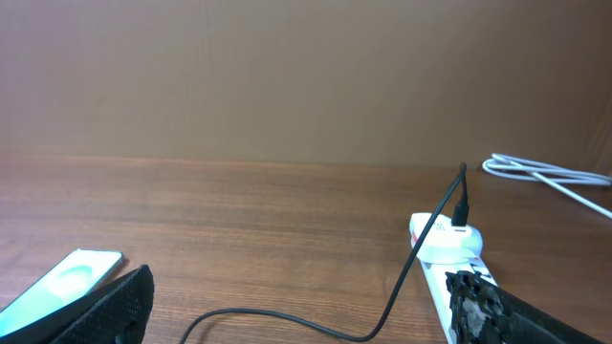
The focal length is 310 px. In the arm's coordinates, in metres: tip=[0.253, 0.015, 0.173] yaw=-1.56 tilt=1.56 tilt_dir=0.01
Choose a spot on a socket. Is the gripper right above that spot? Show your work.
Socket: at (449, 250)
Where the gripper would land: below the image
Offset right in the image ≈ 0.156 m
Offset up in the image ≈ 0.191 m
Image right, in the arm's axes = (cos(yaw), sin(yaw)) = (cos(-1.56), sin(-1.56)) = (0.011, -1.000)
Image up, in the arm's axes = (-sin(yaw), cos(yaw)) = (1.000, 0.011)
Move = offset right * image right + offset up * image up = 0.156 * (0.011, -1.000) + 0.191 * (1.000, 0.011) = (0.193, -0.154) m
Goal = tip + move = (0.253, 0.015) + (0.193, -0.154) = (0.446, -0.139) m
Distance to move = sqrt(0.193^2 + (-0.154)^2) = 0.247 m
Lined up (within 0.02 m)? 0.247 >= 0.02, so no
